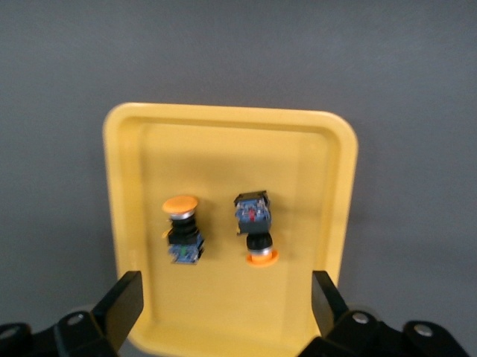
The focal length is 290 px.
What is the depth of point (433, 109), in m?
0.28
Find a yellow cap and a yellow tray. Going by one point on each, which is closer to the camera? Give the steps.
Yellow cap: at (177, 204), depth ~ 32.9 cm
Yellow tray: at (220, 306), depth ~ 38.6 cm
Compare the depths: 32.9 < 38.6
Answer: yellow cap
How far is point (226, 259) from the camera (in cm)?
36.4
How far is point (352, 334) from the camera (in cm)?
9.5
